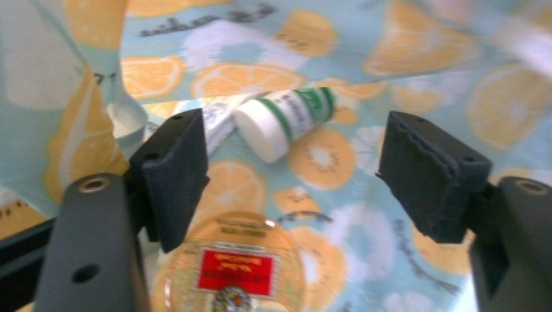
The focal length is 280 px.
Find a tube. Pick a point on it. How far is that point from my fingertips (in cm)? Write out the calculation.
Where the fingertips would meet: pixel (288, 143), depth ≈ 10.8 cm
Tube: pixel (287, 120), depth ≈ 17.1 cm
Ahead = object depth - fingertip depth = 17.1 - 10.8 = 6.3 cm
Right of the fingertips ≈ 0.2 cm
Down from the fingertips ≈ -1.7 cm
Distance = sqrt(ahead^2 + right^2 + down^2) = sqrt(6.3^2 + 0.2^2 + (-1.7)^2) = 6.5 cm
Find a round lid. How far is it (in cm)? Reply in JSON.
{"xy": [234, 269], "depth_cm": 14.2}
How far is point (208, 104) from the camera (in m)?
0.204
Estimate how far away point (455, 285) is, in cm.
16.3
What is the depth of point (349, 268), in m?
0.166
